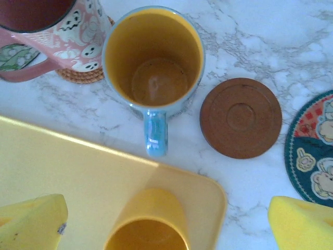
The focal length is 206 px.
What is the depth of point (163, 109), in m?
0.164
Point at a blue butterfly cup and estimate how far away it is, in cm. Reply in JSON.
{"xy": [152, 57], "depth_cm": 26.3}
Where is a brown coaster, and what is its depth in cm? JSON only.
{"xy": [241, 118], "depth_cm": 27.7}
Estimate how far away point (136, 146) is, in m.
0.283
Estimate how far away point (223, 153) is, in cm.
27.5
